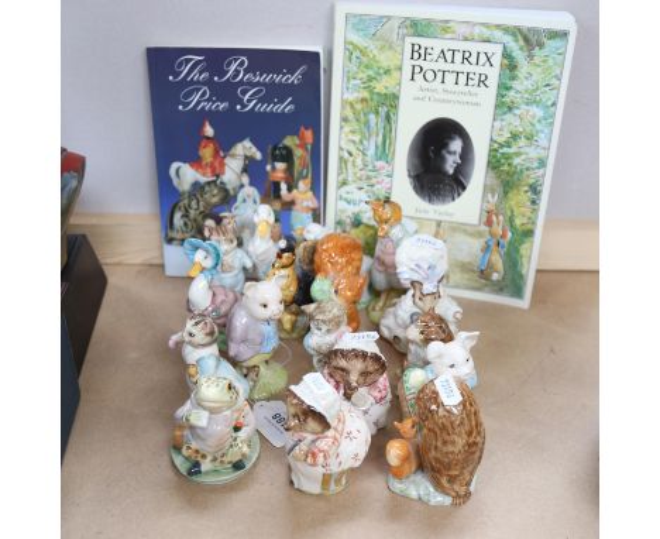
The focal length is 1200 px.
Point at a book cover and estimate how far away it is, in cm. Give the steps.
Pixel: (234, 140)
Edge pixels: (184, 273), (257, 50)
Size in the image = sqrt((257 - 184)^2 + (273 - 50)^2) = 235 px
Real size ≈ 20.9 cm
Distance from the camera = focal length * real size / size in the image = 1200 * 20.9 / 235 = 106.7 cm
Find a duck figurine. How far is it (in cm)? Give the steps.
Pixel: (205, 284)
Edge pixels: (195, 239), (220, 328)
Size in the image = sqrt((220 - 195)^2 + (328 - 239)^2) = 92 px
Real size ≈ 7.6 cm
Distance from the camera = focal length * real size / size in the image = 1200 * 7.6 / 92 = 99.1 cm
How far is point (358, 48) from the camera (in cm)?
103.2
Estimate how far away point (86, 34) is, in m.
1.03
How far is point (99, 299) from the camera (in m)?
1.09
